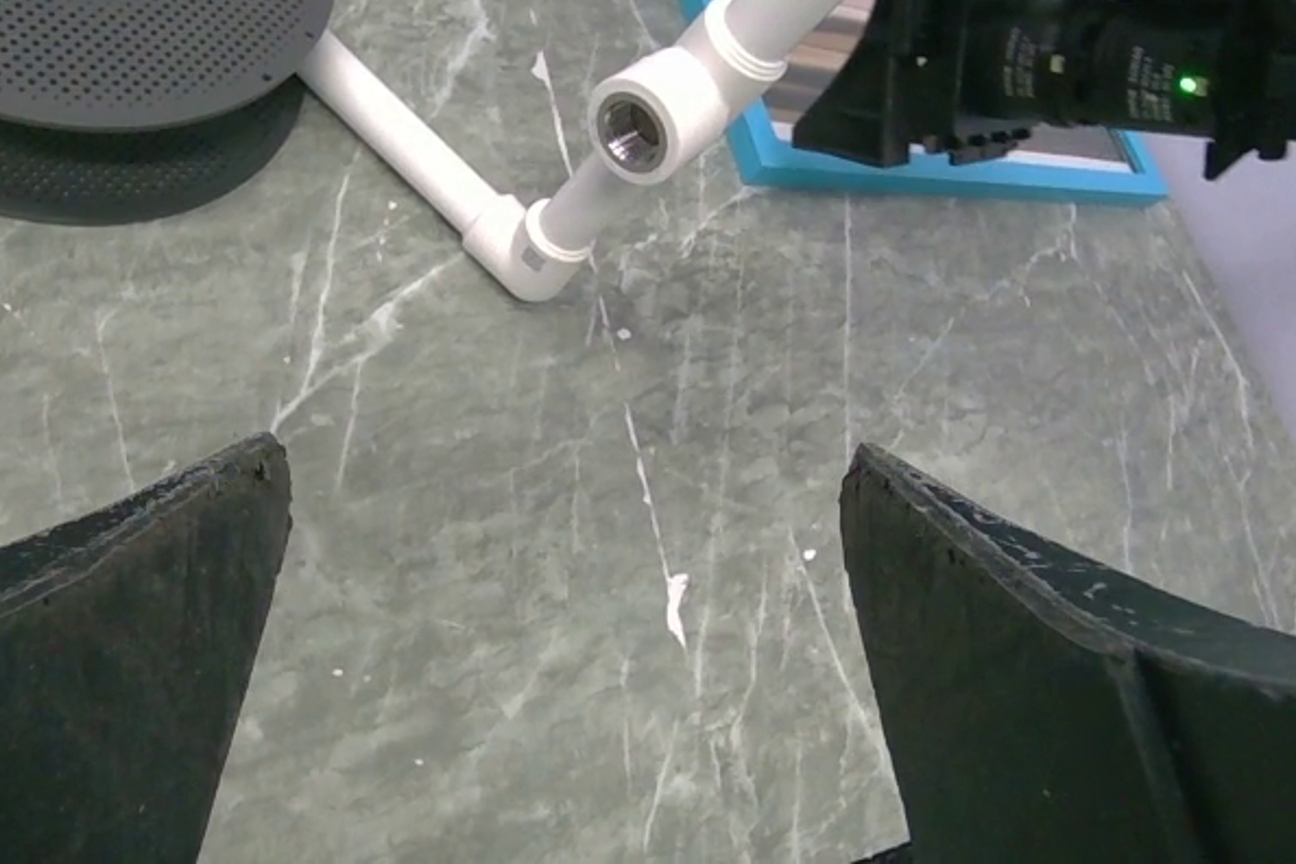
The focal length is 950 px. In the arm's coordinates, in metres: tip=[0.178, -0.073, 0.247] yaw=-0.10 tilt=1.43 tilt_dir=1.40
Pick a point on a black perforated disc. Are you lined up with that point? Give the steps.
Black perforated disc: at (99, 40)
Going straight down, the gripper lands at: (283, 692)
Offset right in the image ~ -0.115 m
Offset up in the image ~ 0.201 m
Image right, in the arm's axes = (cos(yaw), sin(yaw)) = (cos(-0.10), sin(-0.10)) = (0.995, -0.100)
Image up, in the arm's axes = (-sin(yaw), cos(yaw)) = (0.100, 0.995)
Move = offset right * image right + offset up * image up = -0.115 * (0.995, -0.100) + 0.201 * (0.100, 0.995) = (-0.094, 0.211) m
New position = tip + move = (0.178, -0.073) + (-0.094, 0.211) = (0.084, 0.138) m
Length of the move = sqrt((-0.094)**2 + 0.211**2) = 0.231 m
Lined up (within 0.02 m)? 0.231 >= 0.02, so no
